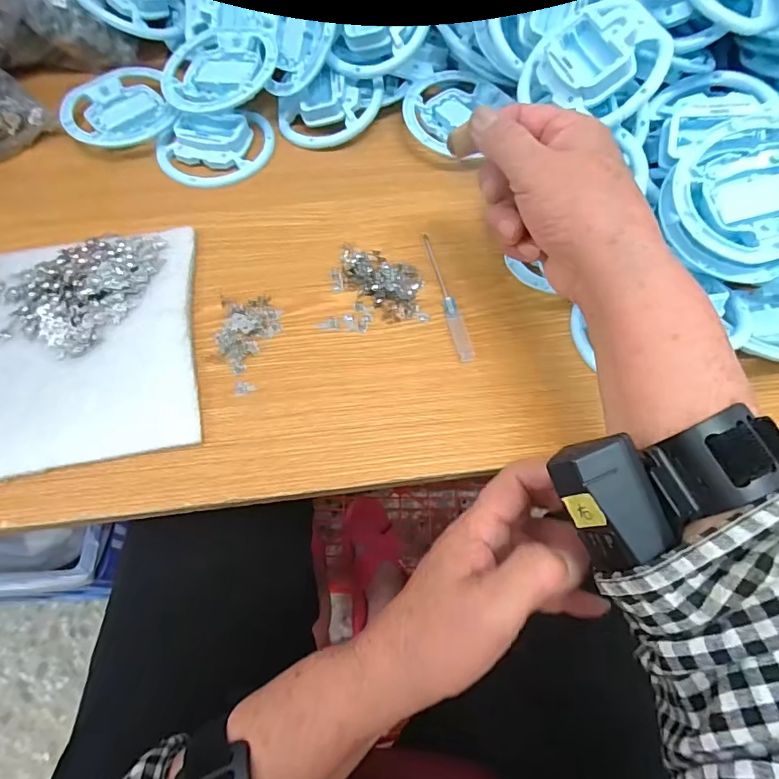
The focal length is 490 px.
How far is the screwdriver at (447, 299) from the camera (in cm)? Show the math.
Edge pixels: (424, 234), (468, 362)
Real size parallel to the image plane ≈ 10.2 cm
Size in the image = √((468 - 424)² + (362 - 234)²) = 135 px
Distance = focal length · real size / size in the image = 490 · 10.2 / 135 = 37.0 cm
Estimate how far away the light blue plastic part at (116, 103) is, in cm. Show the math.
Edge pixels: (58, 113), (174, 113)
Real size parallel to the image plane ≈ 10.6 cm
Size in the image = 174 - 58 = 116 px
Distance = focal length · real size / size in the image = 490 · 10.6 / 116 = 44.8 cm
